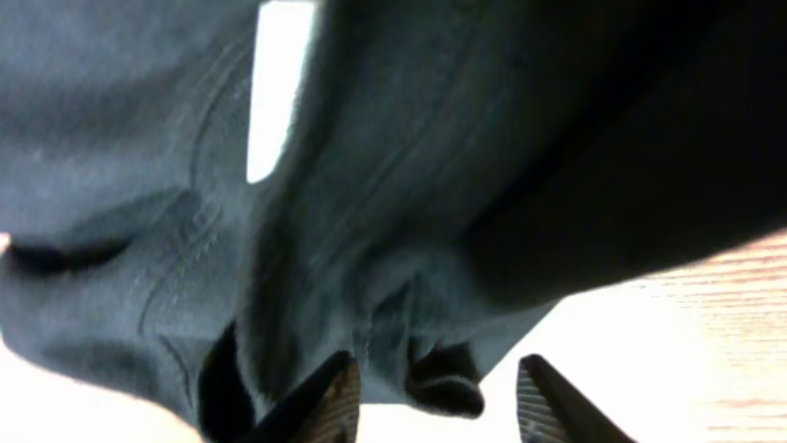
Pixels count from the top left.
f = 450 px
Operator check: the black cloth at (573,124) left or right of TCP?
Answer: right
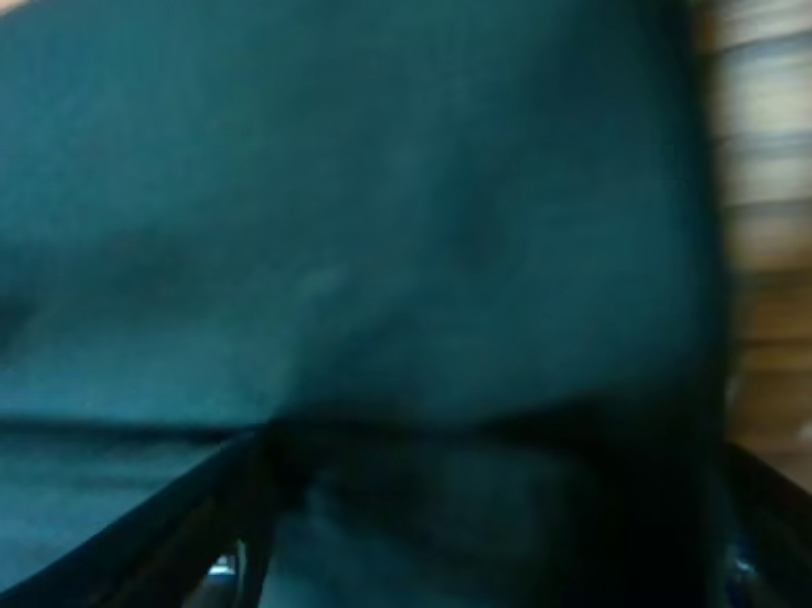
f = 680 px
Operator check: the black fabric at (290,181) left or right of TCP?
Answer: left
